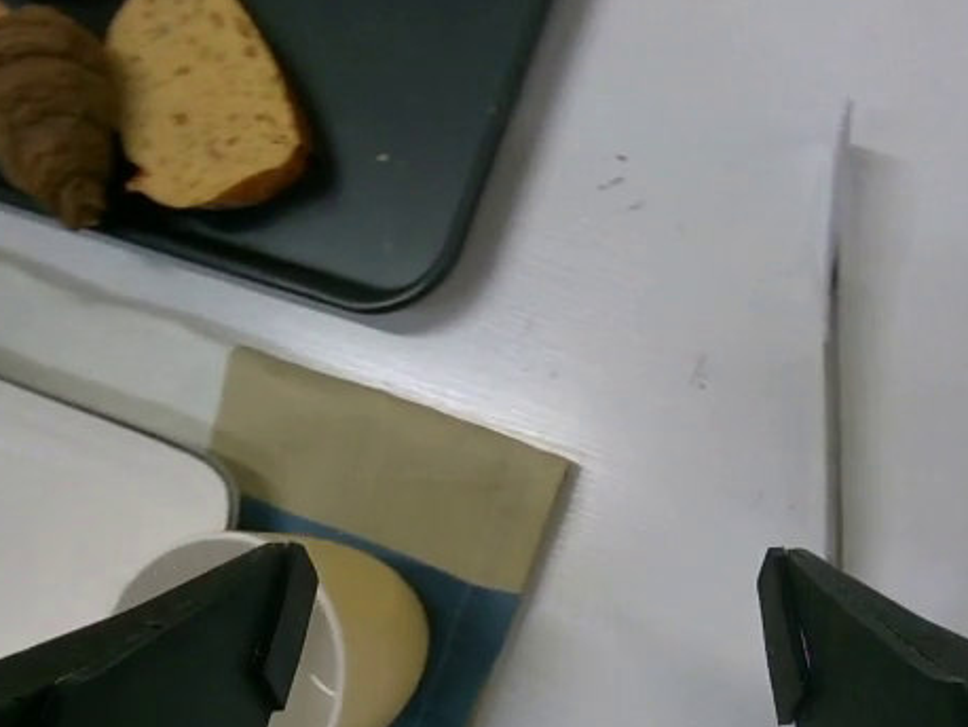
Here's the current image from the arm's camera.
is the black tray near x=402, y=51 on the left of the claw?
a: Yes
b: No
a
Is the gripper located left or right of the dark brown lumpy bread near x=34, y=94 in the camera view?
a: left
b: right
b
Is 40 centimeters forward too far, in the sense that the gripper's fingertips would go past the black tray near x=402, y=51?
a: Yes
b: No
a
